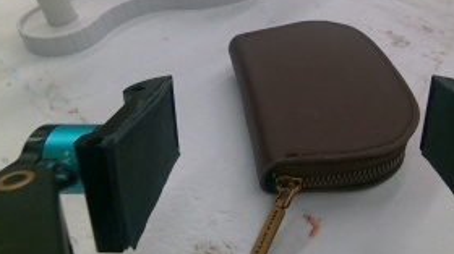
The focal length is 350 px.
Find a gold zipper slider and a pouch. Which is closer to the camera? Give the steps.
Gold zipper slider: at (289, 185), depth ≈ 15.7 cm
Pouch: at (329, 105), depth ≈ 17.7 cm
Depths: 15.7 < 17.7
Answer: gold zipper slider
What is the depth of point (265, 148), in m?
0.161
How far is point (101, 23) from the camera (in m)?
0.264
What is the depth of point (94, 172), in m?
0.067
